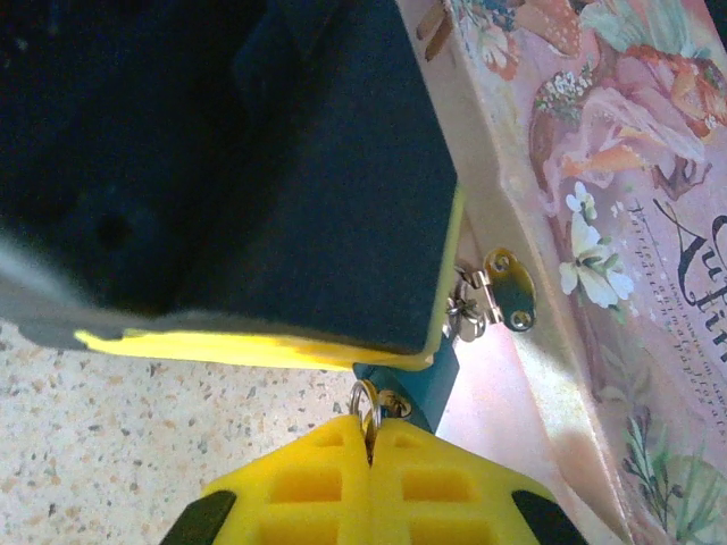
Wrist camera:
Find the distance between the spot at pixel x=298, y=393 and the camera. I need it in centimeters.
approximately 15.8 centimeters
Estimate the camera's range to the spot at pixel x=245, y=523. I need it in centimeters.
approximately 5.7 centimeters
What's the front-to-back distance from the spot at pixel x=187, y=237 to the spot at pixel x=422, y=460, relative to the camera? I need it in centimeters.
approximately 2.7 centimeters
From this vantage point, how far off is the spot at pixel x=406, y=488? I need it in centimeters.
approximately 7.0 centimeters
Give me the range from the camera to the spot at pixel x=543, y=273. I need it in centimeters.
approximately 10.7 centimeters
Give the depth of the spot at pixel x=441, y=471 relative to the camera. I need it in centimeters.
approximately 7.2 centimeters
